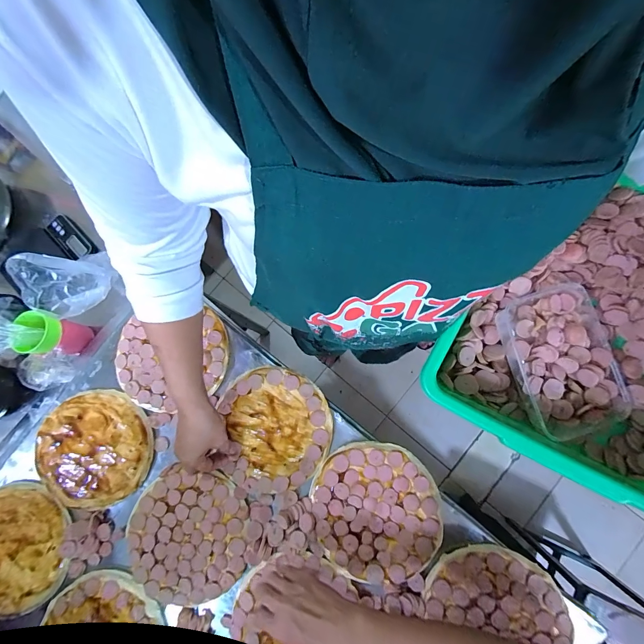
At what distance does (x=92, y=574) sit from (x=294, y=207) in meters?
0.704

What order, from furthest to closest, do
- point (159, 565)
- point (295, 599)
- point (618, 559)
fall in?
point (618, 559)
point (159, 565)
point (295, 599)

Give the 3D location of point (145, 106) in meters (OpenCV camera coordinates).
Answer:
(-0.088, -0.107, 0.163)

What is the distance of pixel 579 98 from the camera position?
146 millimetres

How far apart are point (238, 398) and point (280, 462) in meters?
0.126

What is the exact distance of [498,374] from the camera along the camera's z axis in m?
0.423

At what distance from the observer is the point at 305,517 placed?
0.517 metres

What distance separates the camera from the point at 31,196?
0.858 meters

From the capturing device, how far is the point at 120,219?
0.949ft

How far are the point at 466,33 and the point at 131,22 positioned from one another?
141 mm

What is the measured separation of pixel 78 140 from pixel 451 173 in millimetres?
221

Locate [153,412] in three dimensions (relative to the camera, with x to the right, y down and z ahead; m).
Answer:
(-0.295, 0.158, 0.576)

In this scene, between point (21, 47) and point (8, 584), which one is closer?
point (21, 47)

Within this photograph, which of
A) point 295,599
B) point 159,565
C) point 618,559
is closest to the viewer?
point 295,599

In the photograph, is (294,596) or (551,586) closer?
(294,596)

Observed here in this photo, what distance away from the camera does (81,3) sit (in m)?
0.134

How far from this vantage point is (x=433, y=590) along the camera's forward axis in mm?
492

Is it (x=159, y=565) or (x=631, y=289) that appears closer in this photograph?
(x=631, y=289)

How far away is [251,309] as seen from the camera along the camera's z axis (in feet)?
4.701

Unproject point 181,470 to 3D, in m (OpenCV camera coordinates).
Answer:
(-0.237, 0.251, 0.556)

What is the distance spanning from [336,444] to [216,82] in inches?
20.11

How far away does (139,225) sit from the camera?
29.9 cm

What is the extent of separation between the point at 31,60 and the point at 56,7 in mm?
35
